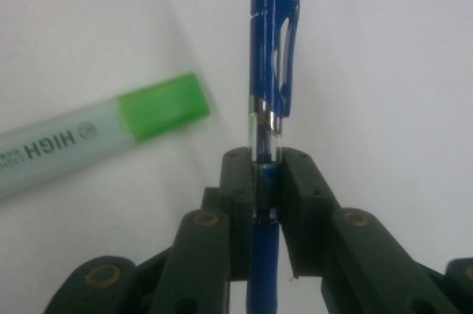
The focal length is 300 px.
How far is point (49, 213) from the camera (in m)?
0.135
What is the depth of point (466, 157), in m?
0.221
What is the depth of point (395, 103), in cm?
20.2
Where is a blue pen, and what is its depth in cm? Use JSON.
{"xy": [263, 106], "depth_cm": 8.5}
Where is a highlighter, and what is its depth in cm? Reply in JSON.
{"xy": [7, 161], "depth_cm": 11.9}
